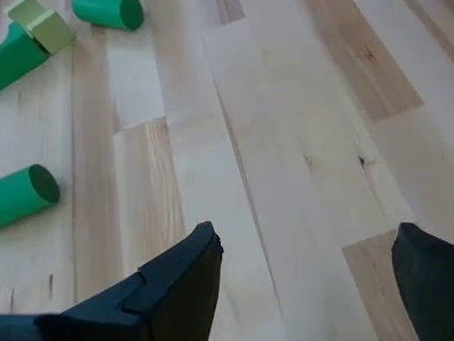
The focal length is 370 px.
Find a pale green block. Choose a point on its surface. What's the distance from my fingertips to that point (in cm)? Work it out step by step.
Where the fingertips would meet: pixel (305, 243), depth ≈ 11.0 cm
Pale green block: pixel (50, 30), depth ≈ 33.6 cm
Forward = object depth − fingertip depth = 33.6 − 11.0 = 22.6 cm
Right of the fingertips ≈ -21.5 cm
Down from the fingertips ≈ -15.7 cm
Straight-line distance = √(forward² + right² + down²) = √(22.6² + (-21.5)² + (-15.7)²) = 34.9 cm
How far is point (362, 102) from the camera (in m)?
0.256
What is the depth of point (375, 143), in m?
0.239
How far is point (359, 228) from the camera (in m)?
0.214
